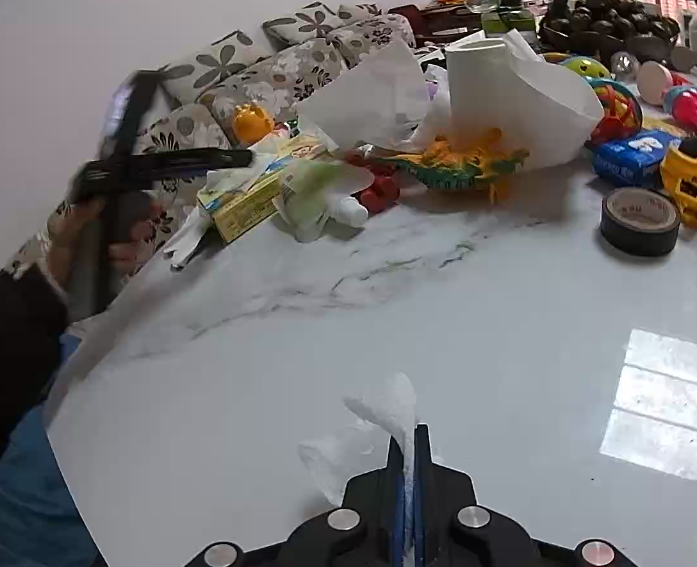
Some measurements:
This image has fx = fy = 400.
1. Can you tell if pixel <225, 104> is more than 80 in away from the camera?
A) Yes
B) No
B
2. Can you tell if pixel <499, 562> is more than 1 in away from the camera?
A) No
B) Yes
B
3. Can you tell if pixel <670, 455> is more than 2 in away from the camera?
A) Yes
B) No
A
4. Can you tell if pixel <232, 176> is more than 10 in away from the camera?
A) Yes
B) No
A
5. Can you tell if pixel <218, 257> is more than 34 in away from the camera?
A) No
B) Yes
A
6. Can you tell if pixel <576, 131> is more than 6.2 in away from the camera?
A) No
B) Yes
B
